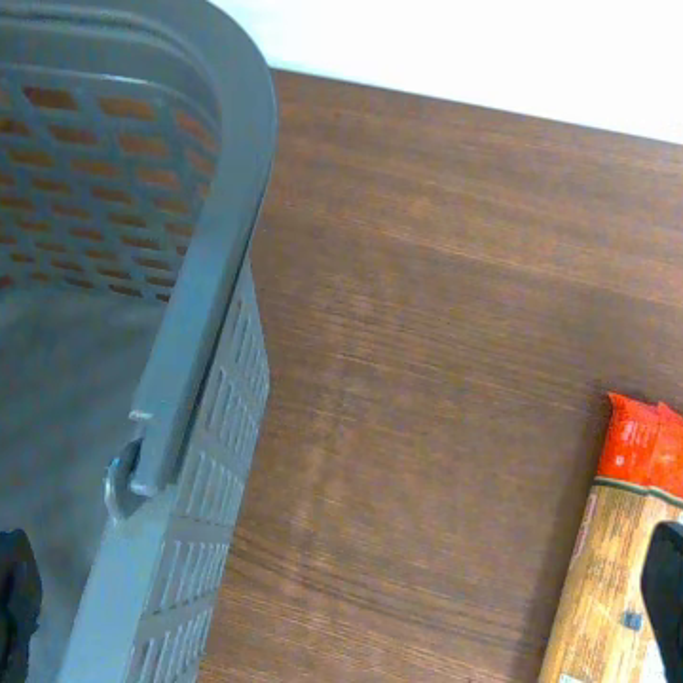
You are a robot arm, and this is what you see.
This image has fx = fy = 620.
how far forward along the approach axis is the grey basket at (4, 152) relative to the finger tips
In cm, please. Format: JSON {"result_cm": 25.6}
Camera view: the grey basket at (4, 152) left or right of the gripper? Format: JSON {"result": "left"}
